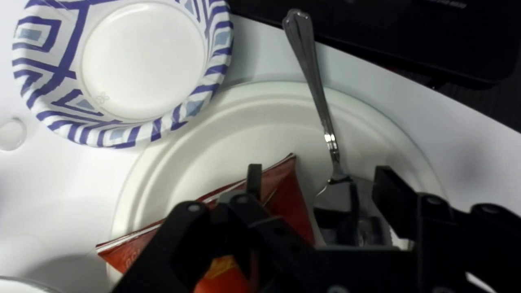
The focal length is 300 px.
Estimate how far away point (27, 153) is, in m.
0.228
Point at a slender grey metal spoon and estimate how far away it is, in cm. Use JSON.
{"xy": [351, 225], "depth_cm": 19.0}
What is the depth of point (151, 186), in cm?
20.4
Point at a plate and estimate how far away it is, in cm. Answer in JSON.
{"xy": [122, 60], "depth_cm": 23.6}
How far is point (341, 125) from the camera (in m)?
0.212
